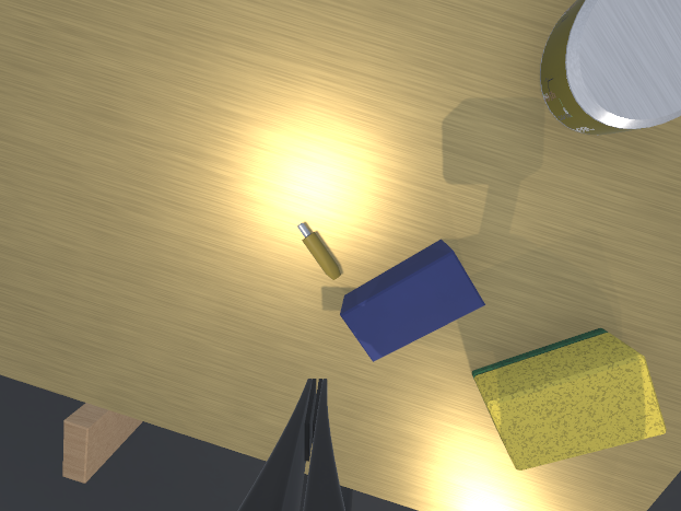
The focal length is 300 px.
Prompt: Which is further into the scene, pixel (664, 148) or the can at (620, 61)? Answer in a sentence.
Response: Comparing how far pixel (664, 148) and the can at (620, 61) are from the camera, the farther is pixel (664, 148).

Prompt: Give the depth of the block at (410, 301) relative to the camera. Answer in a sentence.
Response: Relative to the camera, the block at (410, 301) sits at a depth of 19.9 cm.

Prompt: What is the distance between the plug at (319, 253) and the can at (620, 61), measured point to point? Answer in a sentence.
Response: Measured in 3D, the distance from the plug at (319, 253) to the can at (620, 61) is 20.3 cm.

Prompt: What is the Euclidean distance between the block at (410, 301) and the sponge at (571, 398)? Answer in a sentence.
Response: The direct distance between the block at (410, 301) and the sponge at (571, 398) works out to 13.3 cm.

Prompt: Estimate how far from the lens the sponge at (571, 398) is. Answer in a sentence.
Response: By my estimate, the sponge at (571, 398) is 20.5 cm from the camera.

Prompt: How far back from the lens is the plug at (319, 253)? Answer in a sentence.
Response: The depth of the plug at (319, 253) is 22.5 cm.

